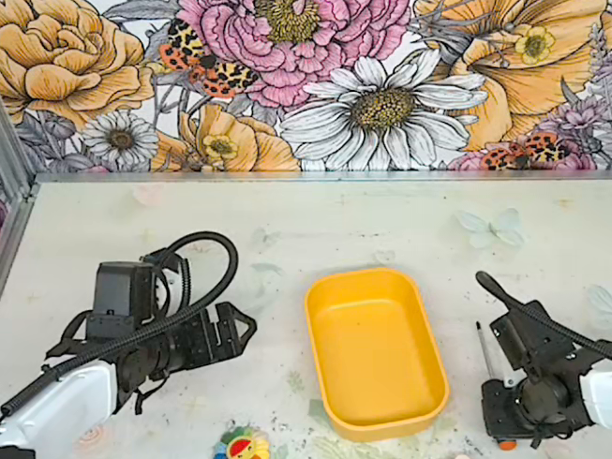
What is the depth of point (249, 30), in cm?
105.7
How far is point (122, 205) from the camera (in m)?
1.208
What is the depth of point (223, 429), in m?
0.941
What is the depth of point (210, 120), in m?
1.187
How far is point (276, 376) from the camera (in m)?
0.993
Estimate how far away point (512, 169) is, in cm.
128.7
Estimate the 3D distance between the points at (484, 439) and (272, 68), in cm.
63.2
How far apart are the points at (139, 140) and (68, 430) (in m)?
0.734
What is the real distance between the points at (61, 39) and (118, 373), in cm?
63.1
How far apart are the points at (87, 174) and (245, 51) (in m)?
0.399
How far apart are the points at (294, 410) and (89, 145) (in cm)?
60.3
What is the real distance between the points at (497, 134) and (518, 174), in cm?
10.8
